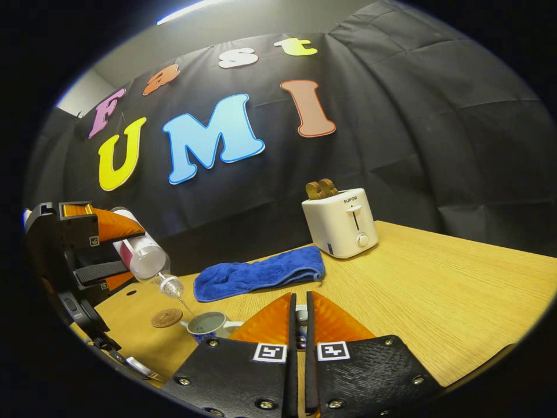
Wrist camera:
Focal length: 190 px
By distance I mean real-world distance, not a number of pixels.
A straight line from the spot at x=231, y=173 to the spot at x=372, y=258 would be 528 millimeters long.
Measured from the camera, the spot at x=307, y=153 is 653 millimeters away.
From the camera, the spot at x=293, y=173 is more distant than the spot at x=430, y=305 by 507 millimeters.
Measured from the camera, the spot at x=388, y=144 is 578 millimeters away.
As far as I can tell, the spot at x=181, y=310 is 335 millimeters from the camera.
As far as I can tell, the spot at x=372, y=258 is 358 millimeters from the camera.
